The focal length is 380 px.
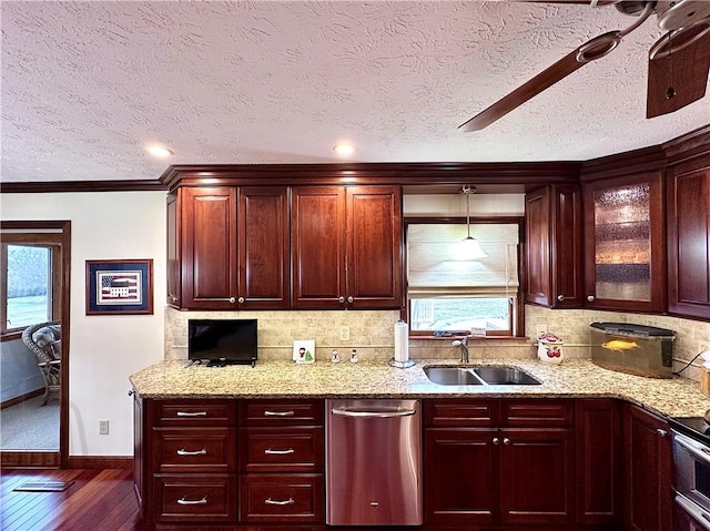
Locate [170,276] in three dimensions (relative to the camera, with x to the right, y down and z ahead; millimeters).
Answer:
(-1498, 90, 3096)

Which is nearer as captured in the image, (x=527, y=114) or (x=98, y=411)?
(x=527, y=114)

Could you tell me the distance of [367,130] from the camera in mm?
2084

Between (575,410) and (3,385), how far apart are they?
5524 millimetres

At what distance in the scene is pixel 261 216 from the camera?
280cm

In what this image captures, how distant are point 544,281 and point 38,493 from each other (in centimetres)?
411

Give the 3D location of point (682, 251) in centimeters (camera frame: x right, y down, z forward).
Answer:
(196, -9, 228)

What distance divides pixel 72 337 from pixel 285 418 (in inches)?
86.7

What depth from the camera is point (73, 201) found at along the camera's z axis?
10.7 ft

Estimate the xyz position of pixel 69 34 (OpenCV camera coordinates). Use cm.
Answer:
(-93, -75, 125)

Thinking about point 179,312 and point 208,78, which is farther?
point 179,312

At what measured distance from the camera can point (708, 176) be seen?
2.13 meters

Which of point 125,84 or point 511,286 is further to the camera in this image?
point 511,286

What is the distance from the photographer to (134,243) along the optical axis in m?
3.24

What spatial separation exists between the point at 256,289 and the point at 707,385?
9.20 ft

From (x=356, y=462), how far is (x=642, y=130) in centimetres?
254

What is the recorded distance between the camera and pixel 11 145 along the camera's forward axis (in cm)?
231

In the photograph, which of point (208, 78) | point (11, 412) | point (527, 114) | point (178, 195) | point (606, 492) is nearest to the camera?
point (208, 78)

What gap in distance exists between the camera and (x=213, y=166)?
277 centimetres

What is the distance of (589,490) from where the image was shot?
90.0 inches

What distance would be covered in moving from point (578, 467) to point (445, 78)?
233 centimetres

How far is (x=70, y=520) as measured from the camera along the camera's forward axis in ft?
8.36

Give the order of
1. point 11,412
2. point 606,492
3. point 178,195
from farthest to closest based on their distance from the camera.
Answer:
point 11,412 → point 178,195 → point 606,492
